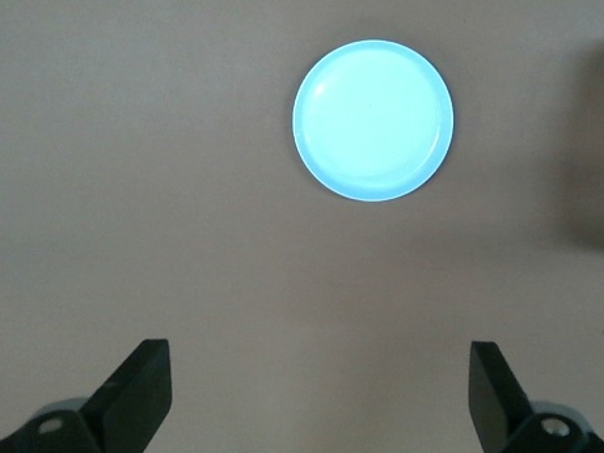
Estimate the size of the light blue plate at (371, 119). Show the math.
True size ≈ 18.5 cm
Edges: (373, 41), (373, 200)
Size in pixels = 200 - 41 = 159 px
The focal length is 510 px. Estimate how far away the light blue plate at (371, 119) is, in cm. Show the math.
Distance = focal length · true size / size in pixels = 510 · 18.5 / 159 = 59.3 cm
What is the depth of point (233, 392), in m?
0.658
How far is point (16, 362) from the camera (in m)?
0.655
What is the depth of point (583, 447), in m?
0.099
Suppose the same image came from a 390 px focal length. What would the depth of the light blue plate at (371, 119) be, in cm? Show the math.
Distance = focal length · true size / size in pixels = 390 · 18.5 / 159 = 45.4 cm
